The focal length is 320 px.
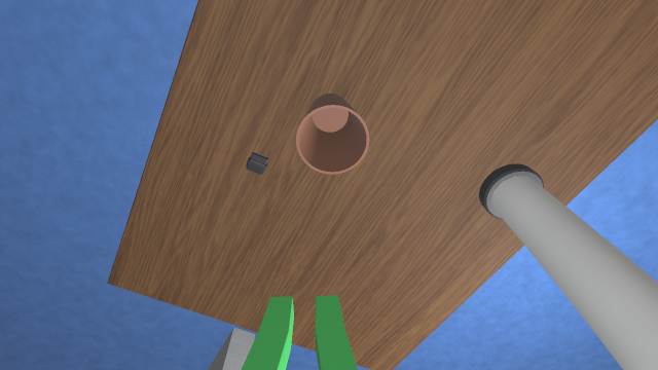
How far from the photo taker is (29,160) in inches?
46.63

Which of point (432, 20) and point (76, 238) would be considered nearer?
point (432, 20)

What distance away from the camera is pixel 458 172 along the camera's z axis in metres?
0.492

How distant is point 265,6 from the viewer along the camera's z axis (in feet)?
1.247

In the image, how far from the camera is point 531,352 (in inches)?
71.19

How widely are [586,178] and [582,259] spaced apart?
248mm

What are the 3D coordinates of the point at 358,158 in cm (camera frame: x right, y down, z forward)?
(3.3, -3.0, 36.4)

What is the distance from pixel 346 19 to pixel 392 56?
72 mm

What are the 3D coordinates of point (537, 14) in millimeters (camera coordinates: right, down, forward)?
(254, -207, 391)

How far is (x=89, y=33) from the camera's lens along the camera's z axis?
3.246ft

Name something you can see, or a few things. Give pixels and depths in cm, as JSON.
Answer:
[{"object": "plug", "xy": [256, 163], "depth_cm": 46.8}, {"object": "cup", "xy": [332, 136], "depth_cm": 44.2}]

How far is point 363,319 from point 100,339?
5.594 feet

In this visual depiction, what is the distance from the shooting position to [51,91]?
1.070 m

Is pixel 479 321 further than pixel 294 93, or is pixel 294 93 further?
pixel 479 321

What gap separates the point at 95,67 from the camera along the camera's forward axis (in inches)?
40.80

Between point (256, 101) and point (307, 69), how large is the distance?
0.267 ft

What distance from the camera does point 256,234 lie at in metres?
0.539

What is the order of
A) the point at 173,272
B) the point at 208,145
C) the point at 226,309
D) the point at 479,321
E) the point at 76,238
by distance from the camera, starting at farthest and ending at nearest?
the point at 479,321
the point at 76,238
the point at 226,309
the point at 173,272
the point at 208,145
